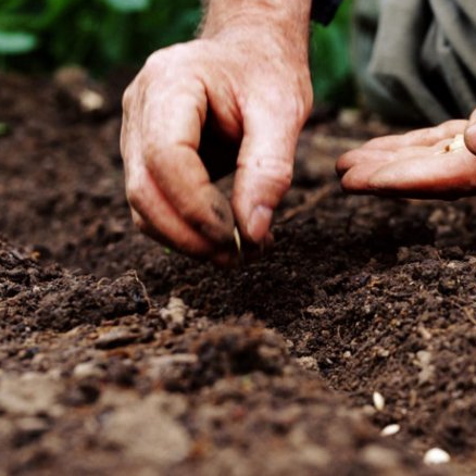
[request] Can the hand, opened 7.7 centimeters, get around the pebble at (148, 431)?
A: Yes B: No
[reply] A: Yes
